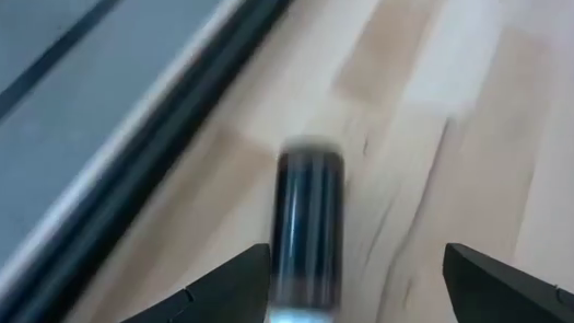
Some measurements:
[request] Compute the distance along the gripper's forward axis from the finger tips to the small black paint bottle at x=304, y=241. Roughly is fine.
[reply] 0.04 m
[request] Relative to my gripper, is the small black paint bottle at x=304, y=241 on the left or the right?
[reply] left
